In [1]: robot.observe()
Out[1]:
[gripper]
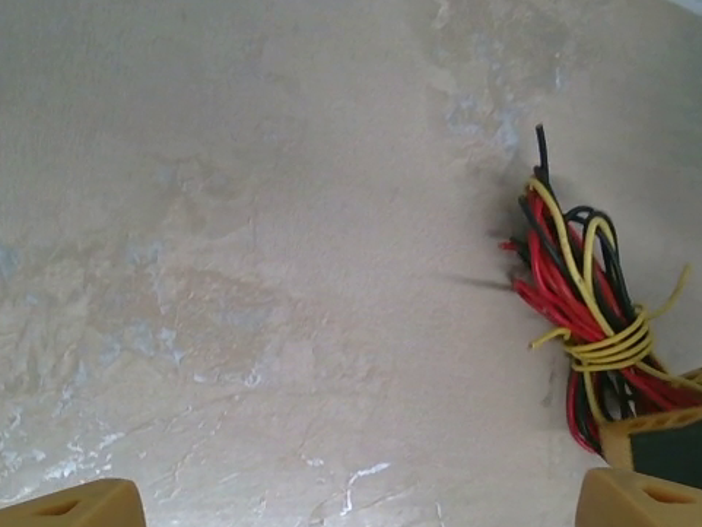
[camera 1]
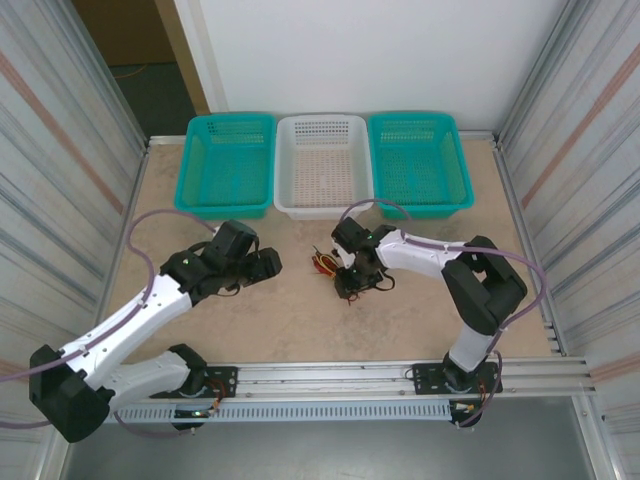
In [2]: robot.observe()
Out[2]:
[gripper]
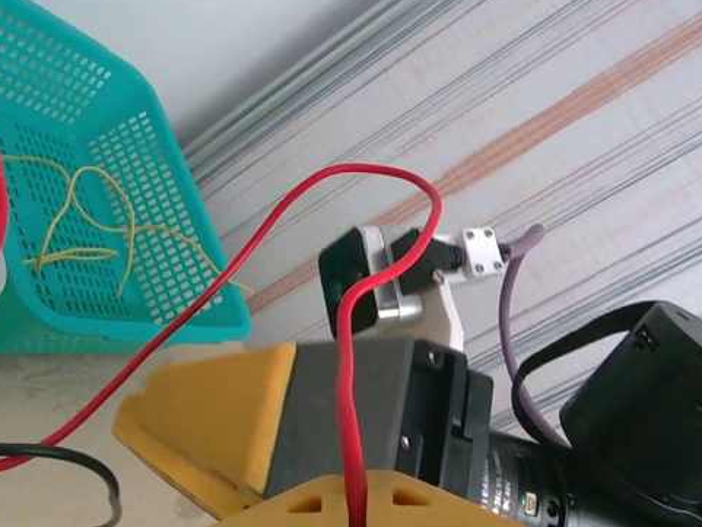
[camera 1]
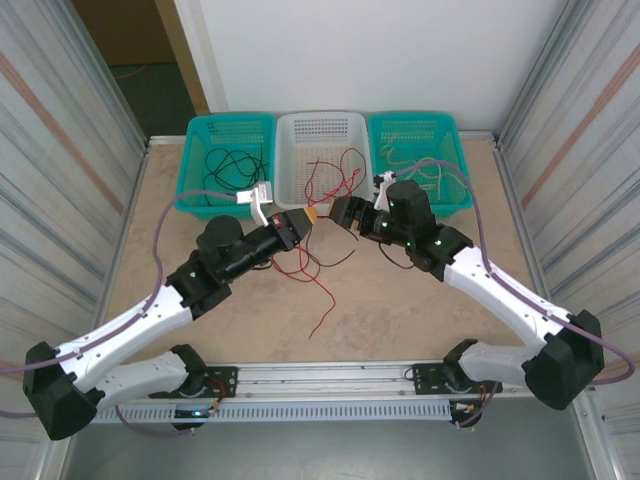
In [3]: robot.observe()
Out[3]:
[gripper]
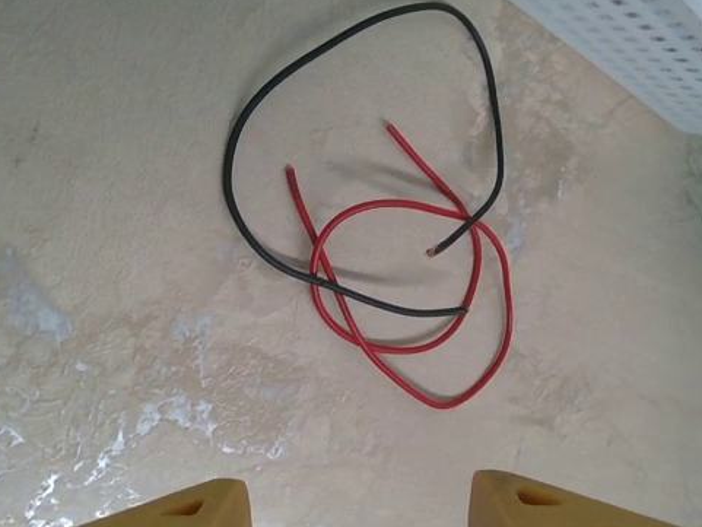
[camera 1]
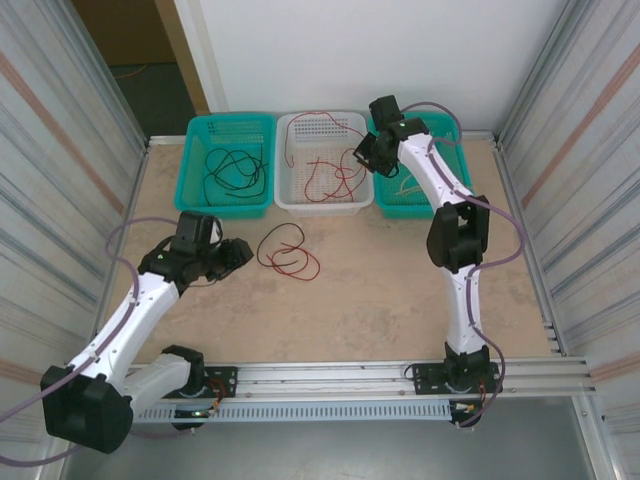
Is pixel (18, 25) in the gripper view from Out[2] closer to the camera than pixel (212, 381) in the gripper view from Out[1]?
no
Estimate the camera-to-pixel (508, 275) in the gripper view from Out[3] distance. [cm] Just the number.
29.4
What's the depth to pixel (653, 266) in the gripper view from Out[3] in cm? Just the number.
37.2
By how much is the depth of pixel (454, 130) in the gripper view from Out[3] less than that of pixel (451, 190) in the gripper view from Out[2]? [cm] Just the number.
48.3
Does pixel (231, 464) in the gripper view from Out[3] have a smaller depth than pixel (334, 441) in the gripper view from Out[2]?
no
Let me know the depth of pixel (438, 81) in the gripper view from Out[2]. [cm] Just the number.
78.5
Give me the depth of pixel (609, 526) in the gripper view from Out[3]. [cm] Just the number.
7.0
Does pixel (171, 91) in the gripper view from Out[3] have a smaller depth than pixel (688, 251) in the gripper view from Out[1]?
yes
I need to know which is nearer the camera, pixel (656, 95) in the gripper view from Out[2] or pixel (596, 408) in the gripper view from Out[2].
pixel (596, 408) in the gripper view from Out[2]
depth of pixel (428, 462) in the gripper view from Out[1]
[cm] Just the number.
25.5
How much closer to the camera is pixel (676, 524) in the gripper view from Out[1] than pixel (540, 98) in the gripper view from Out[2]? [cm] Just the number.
66.0
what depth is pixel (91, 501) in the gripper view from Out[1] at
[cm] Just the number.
8.0
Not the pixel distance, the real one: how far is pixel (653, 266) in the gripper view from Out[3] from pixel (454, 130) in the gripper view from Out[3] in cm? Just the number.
19.0
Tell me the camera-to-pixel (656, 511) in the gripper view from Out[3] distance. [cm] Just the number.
39.6
